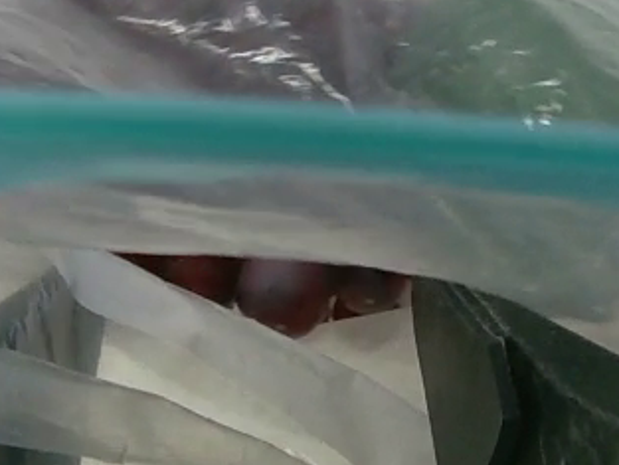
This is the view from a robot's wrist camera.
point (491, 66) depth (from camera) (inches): 8.1
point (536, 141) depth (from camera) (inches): 7.7
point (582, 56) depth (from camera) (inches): 8.0
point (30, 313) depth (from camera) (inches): 4.3
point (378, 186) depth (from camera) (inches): 7.8
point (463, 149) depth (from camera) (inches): 7.7
